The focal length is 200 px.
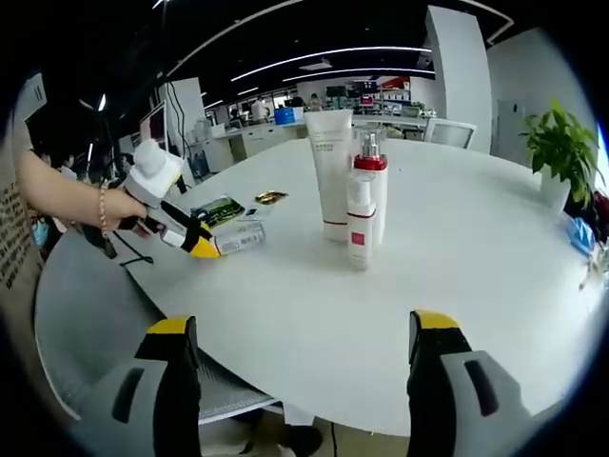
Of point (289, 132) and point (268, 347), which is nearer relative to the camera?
point (268, 347)

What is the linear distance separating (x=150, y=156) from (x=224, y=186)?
18.29 inches

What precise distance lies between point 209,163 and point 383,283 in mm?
4075

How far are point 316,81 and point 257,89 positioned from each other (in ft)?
5.402

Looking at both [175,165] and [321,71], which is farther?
[321,71]

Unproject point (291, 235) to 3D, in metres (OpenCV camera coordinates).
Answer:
(-0.018, 0.012, 0.332)

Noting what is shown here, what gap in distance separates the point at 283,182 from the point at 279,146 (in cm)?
63.1

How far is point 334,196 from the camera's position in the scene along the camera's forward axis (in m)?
0.261

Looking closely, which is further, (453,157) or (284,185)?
(453,157)

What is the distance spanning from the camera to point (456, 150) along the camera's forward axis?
0.718 metres

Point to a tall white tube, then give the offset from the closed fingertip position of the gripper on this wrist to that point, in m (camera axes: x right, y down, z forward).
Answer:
[333,175], offset (0.028, -0.122, 0.118)

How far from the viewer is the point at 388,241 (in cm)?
28.2

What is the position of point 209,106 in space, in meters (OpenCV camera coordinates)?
(-2.629, -3.465, 4.463)

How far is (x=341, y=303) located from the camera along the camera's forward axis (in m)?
0.209

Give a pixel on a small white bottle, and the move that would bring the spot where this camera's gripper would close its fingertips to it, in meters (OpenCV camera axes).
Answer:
[361, 223], offset (0.050, -0.061, 0.078)

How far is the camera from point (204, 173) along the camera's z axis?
3.637 metres

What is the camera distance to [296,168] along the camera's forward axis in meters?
0.640

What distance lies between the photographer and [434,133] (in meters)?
0.858

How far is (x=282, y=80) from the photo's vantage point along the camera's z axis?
4453 millimetres

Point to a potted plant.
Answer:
[560,157]

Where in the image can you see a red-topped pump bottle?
(375,195)
